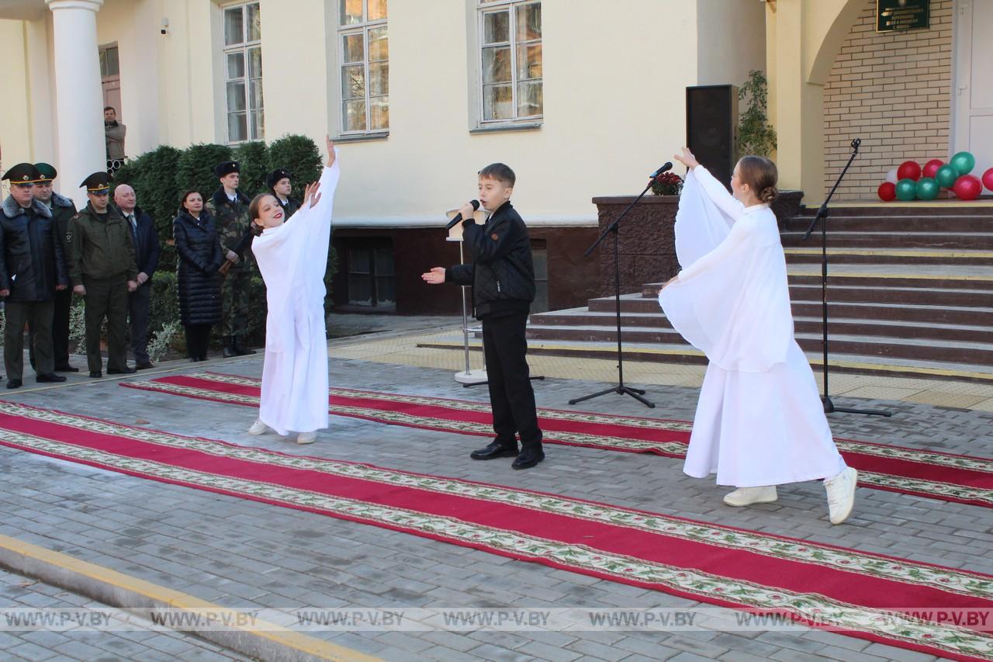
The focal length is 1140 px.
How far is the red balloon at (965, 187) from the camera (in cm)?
1263.3
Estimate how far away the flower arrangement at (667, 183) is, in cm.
1285.9
